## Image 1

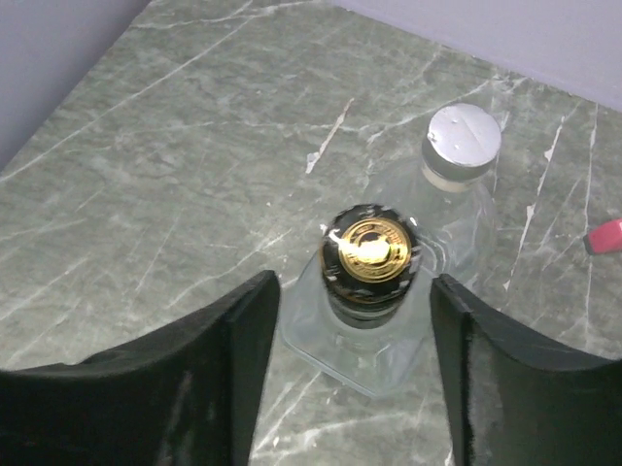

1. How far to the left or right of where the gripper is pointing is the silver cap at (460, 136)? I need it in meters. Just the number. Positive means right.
+0.044
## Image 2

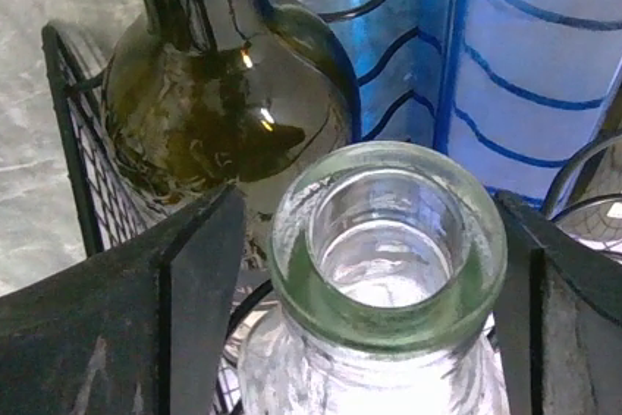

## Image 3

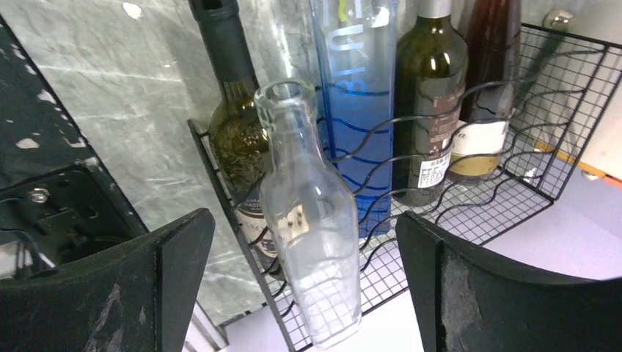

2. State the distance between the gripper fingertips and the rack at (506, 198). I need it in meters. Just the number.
0.417
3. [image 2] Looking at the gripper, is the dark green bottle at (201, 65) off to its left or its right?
left
